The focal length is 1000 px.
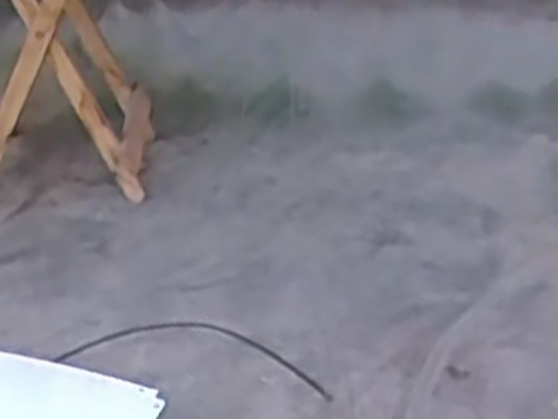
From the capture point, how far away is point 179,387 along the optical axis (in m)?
1.24

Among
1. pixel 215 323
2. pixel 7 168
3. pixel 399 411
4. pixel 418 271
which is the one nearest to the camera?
pixel 399 411

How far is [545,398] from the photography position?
4.106ft

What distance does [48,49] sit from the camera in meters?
1.51

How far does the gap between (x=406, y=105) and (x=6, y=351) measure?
1022 millimetres

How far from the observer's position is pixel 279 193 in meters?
1.69

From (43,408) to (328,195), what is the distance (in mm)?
672

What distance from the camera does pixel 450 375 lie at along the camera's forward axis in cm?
126.2

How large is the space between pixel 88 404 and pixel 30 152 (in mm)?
674

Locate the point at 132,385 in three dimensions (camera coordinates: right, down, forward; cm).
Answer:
(-18.0, 21.7, 122.4)

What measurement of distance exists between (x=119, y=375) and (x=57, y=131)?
660 millimetres

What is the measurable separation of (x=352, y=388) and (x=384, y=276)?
0.28 metres

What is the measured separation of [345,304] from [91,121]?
519 mm

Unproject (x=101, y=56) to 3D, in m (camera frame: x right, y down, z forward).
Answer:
(-0.313, -0.271, 1.747)

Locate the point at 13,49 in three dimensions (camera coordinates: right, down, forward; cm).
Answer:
(-50.4, -30.5, 186.5)

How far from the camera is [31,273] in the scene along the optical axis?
1.44 metres

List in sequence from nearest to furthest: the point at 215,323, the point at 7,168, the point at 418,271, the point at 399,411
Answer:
the point at 399,411 < the point at 215,323 < the point at 418,271 < the point at 7,168

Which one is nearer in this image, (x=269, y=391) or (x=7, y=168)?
(x=269, y=391)

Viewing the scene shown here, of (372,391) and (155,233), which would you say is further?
(155,233)

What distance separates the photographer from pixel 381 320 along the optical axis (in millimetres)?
1359

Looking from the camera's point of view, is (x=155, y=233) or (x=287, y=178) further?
(x=287, y=178)

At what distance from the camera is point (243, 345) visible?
1.30 meters

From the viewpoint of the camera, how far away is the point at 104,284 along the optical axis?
140.1 cm
